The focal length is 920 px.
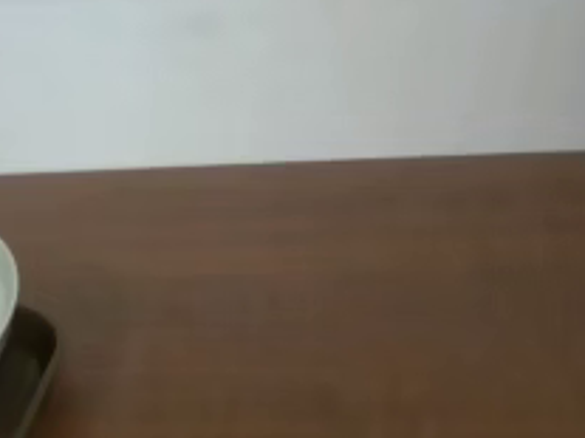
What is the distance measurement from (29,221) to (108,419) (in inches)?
8.44

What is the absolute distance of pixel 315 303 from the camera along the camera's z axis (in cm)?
46.0

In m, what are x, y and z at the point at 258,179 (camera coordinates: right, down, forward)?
(-0.022, -0.025, 0.601)

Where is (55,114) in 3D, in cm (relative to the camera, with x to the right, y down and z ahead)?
(-16.0, -7.0, 61.8)

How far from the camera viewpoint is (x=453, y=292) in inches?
18.22

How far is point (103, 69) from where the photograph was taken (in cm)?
60.2

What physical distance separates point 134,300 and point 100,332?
0.098 ft

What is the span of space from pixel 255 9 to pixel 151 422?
0.29 meters

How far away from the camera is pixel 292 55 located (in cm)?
59.1

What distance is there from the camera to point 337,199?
56.6cm

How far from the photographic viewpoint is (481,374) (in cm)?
40.1

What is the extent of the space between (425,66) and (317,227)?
0.14m

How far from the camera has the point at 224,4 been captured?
579mm

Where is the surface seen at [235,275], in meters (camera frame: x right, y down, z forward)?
(-0.031, 0.031, 0.492)

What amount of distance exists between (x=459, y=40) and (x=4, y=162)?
0.32 metres

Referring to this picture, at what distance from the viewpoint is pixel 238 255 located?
511mm

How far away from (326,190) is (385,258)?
0.316 ft

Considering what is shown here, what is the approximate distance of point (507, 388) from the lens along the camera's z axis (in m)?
0.39
